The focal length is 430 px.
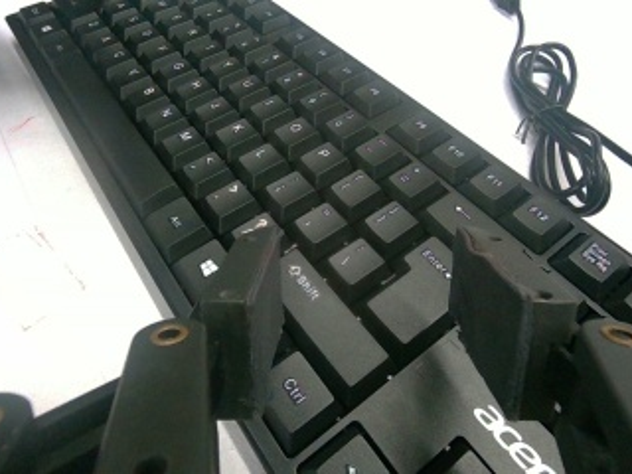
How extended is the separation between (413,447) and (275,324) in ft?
0.17

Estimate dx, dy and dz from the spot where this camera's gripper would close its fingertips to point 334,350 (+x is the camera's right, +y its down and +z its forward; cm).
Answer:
(-0.7, 2.5, 0.7)

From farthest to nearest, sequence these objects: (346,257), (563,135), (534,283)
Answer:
1. (563,135)
2. (346,257)
3. (534,283)

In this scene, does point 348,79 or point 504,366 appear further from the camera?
point 348,79

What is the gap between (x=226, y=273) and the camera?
0.260 ft

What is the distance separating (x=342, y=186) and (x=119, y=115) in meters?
0.10

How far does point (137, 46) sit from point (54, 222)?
99 mm

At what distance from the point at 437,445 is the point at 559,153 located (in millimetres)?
139

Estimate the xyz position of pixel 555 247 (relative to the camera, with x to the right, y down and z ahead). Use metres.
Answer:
(0.079, 0.004, 0.138)

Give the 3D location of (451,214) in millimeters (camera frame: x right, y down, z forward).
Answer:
(46, -8, 143)

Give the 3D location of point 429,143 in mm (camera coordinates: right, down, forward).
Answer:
(44, -37, 166)

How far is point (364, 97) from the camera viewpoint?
0.18 meters

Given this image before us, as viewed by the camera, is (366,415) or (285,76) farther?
(285,76)

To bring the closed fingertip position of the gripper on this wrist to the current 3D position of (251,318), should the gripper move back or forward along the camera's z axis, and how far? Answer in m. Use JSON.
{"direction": "back", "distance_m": 0.040}

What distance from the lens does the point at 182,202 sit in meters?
0.15

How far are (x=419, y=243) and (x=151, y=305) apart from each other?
0.10 m

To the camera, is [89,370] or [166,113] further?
[166,113]

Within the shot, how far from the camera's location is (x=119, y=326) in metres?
0.15

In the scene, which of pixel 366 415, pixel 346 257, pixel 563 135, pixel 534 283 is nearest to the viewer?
pixel 534 283

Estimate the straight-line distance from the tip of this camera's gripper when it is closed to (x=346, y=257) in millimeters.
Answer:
23

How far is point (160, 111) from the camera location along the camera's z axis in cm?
18.3

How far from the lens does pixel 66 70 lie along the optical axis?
0.683 feet

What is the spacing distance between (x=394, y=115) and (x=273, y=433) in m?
0.13

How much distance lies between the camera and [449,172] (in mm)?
156

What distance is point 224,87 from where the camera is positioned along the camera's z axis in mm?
195

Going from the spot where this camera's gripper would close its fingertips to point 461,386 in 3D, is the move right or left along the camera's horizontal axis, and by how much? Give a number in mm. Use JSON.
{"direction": "right", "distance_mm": 27}

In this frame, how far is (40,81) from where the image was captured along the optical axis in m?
0.23
